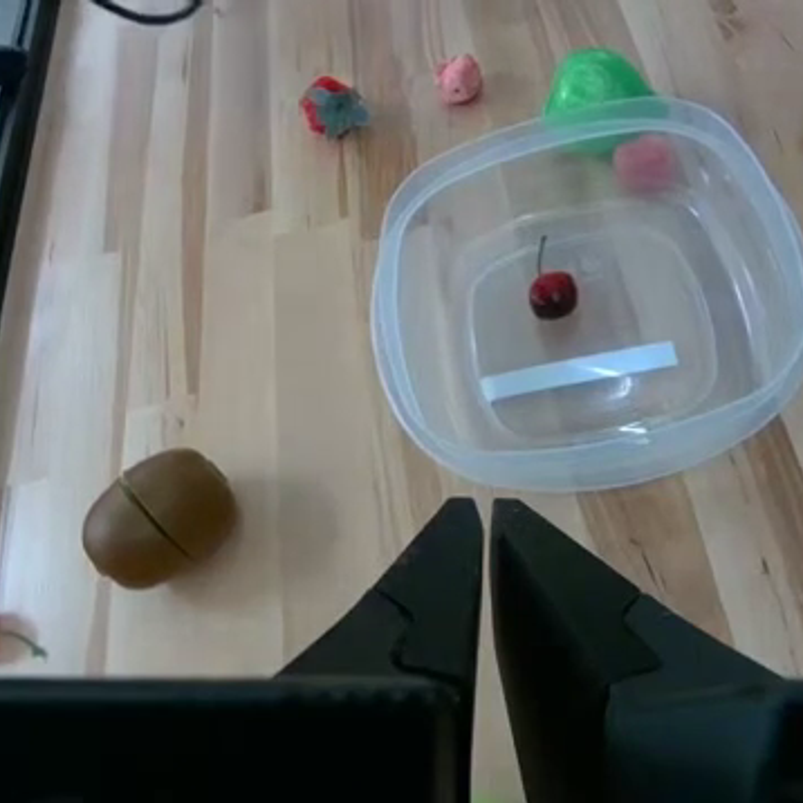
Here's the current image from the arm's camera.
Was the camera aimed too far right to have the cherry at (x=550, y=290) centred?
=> no
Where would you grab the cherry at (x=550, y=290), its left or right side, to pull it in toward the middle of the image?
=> left
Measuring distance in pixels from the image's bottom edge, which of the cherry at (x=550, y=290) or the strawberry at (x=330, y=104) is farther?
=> the strawberry
